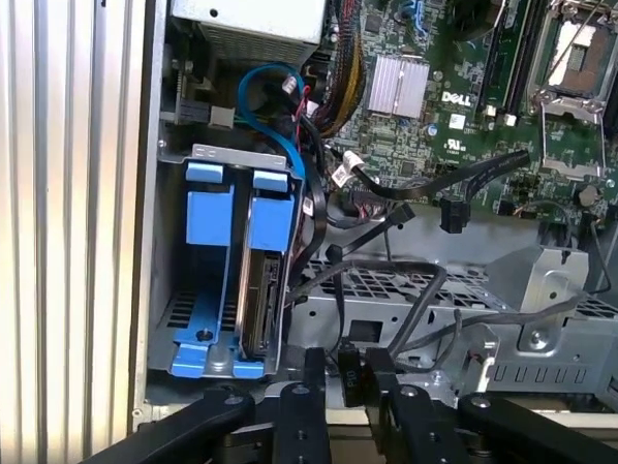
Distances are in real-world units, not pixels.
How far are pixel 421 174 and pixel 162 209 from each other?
22.2 centimetres

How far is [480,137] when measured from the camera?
35.0 centimetres

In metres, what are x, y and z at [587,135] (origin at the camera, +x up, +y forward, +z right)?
(0.087, 0.364, 0.252)

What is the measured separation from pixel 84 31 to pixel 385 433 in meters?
0.341

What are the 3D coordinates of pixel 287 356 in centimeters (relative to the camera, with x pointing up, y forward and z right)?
(-7.8, 25.6, -1.3)

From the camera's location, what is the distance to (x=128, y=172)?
1.099ft

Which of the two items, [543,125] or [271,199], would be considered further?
[543,125]

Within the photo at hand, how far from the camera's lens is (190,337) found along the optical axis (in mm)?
244

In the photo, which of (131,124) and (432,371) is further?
(131,124)

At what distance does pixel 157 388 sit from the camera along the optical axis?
0.212 metres

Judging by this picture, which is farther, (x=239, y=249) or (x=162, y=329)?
(x=162, y=329)

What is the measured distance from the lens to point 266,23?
0.172 meters

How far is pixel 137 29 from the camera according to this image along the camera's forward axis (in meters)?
0.312

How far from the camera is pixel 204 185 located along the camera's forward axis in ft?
0.646

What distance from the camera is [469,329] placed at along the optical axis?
0.266 m

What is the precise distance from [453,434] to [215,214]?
5.67 inches

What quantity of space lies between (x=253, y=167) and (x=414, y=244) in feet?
0.738

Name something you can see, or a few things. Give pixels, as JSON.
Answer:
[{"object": "blue cable", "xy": [272, 132]}, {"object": "disk wire", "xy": [339, 295]}]
